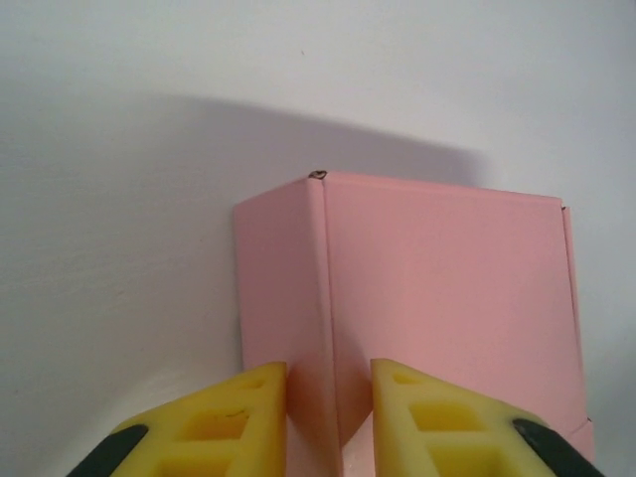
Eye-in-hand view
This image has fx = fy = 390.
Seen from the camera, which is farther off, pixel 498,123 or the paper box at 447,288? Pixel 498,123.
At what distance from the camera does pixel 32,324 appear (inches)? Around 3.5 in.
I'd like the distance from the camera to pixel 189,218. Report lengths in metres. Around 0.113 m.
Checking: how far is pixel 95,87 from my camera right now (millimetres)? Around 100 mm.
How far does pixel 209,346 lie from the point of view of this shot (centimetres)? Around 11.4 cm.
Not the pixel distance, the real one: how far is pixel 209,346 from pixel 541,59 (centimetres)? Around 30.9 cm.
